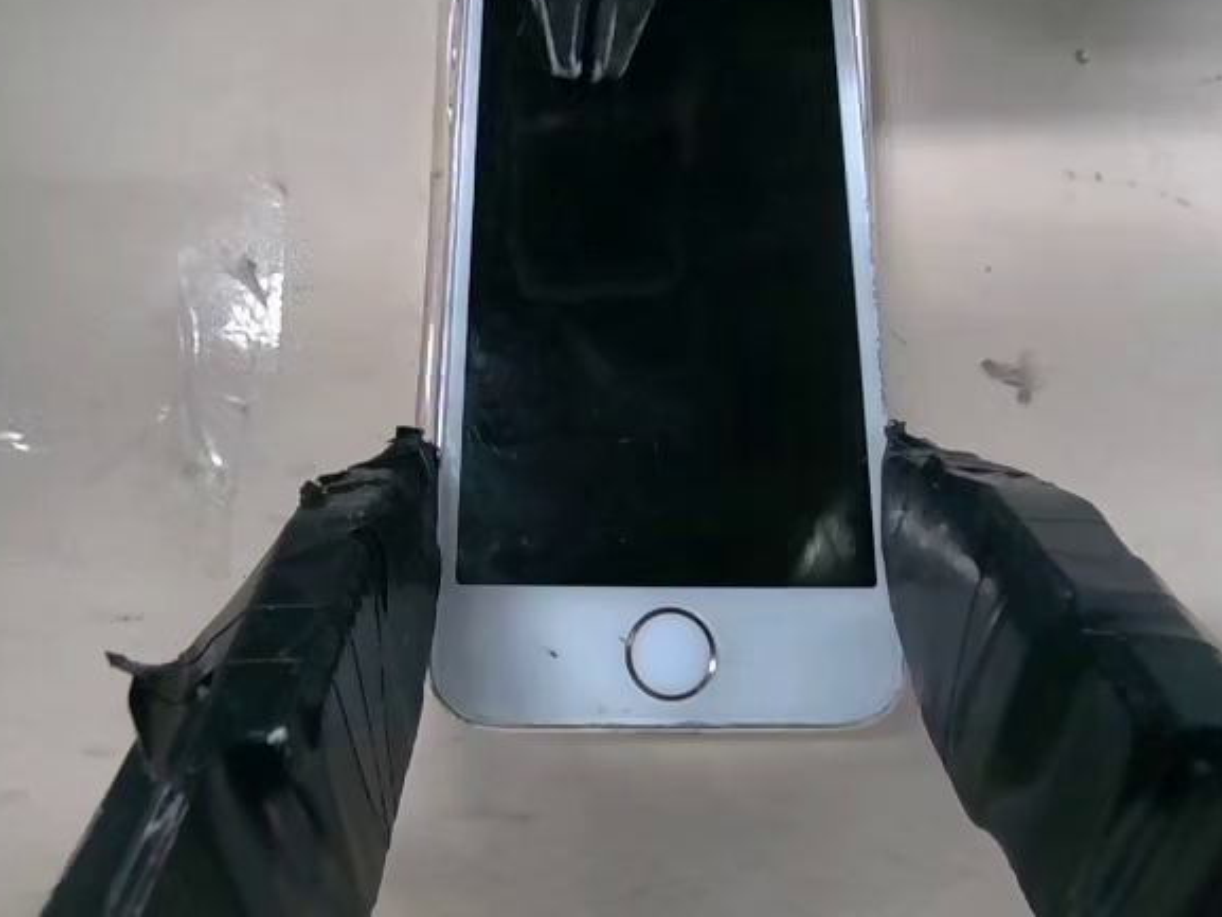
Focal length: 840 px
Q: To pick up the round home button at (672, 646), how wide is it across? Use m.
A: 0.010 metres
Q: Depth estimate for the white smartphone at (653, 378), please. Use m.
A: It's roughly 0.105 metres from the lens.
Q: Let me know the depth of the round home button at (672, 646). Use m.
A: I'd say 0.096 metres.
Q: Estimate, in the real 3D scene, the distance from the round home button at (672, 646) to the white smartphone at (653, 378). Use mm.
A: ~32 millimetres
